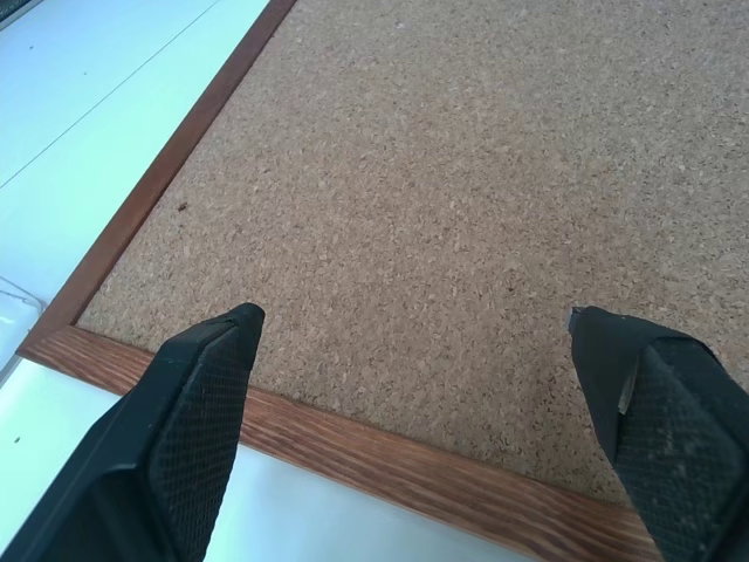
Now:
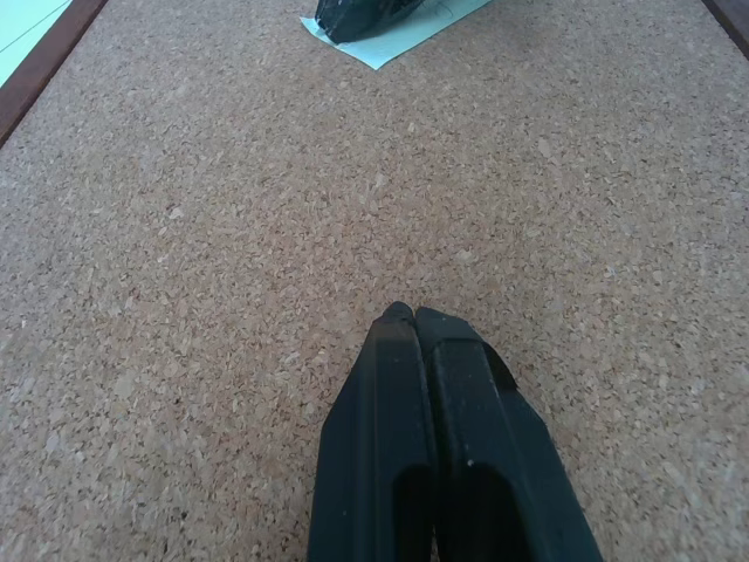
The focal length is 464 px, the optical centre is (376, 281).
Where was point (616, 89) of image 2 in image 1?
out of view
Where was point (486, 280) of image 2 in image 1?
[568, 63]
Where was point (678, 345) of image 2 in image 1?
[668, 97]
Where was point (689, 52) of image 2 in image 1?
out of view
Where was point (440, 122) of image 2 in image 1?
out of view
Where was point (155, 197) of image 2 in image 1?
[389, 18]
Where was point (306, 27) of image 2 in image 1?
out of view
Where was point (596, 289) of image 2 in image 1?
[632, 70]
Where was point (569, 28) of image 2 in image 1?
out of view
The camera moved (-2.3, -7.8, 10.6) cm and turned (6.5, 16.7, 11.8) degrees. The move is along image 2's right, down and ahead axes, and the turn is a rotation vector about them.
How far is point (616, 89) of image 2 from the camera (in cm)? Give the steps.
In image 1: out of view, so can't triangulate
Estimated depth ≈ 14.7 cm
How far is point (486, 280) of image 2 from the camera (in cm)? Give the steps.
In image 1: (568, 63)
Lens distortion: small
Corrected for the turn = (568, 63) rotated by (-6.5, -16.7, -11.8) degrees = (381, 117)
Shift in y = 117 - 280 = -163 px
Pixels from centre = 117 - 281 = -164 px
Depth = (focal length · move down - pixels from centre · move ahead) / shift = (464 · (-7.8) - (-164) · 10.6) / (-163) = (-3619.2 - (-1738.4)) / (-163) = -1880.8 / (-163) = 11.5 cm
